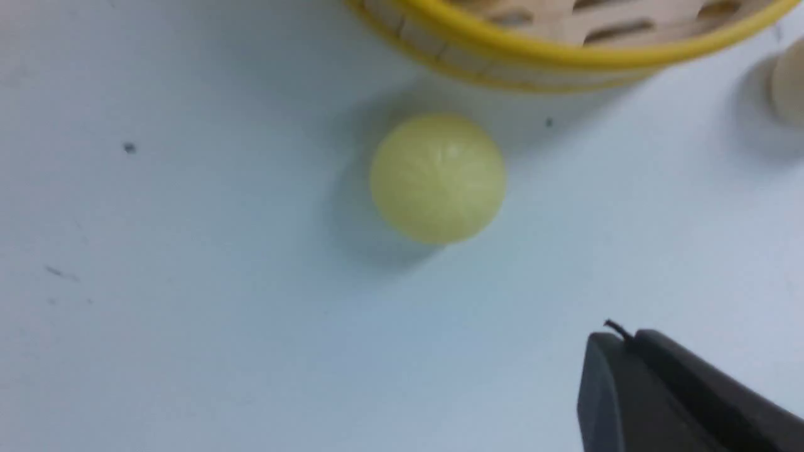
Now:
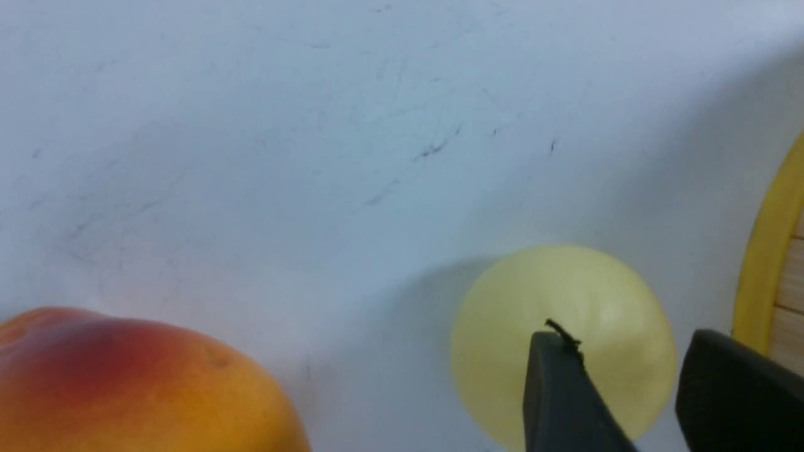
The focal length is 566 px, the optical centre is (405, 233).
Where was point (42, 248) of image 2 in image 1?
out of view
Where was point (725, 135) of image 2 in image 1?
out of view
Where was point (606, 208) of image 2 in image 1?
out of view
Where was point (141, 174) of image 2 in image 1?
out of view
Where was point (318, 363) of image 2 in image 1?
out of view
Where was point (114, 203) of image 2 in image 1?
out of view
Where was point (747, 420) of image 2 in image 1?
on the gripper
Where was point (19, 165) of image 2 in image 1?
out of view
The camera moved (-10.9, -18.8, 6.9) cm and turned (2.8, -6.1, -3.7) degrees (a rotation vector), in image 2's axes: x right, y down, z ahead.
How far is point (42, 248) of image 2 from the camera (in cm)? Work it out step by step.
In image 1: out of view, so can't triangulate
Estimated depth ≈ 16.3 cm
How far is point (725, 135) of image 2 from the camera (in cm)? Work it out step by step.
In image 1: out of view, so can't triangulate
Estimated depth ≈ 16.2 cm
